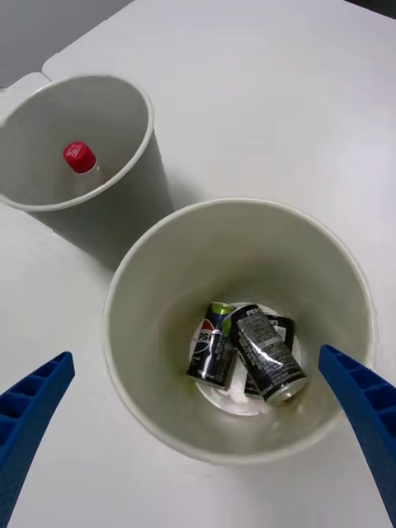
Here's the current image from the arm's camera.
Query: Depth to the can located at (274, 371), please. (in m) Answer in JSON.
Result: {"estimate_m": 0.343}
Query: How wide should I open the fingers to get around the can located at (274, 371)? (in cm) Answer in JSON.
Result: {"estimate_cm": 5.0}
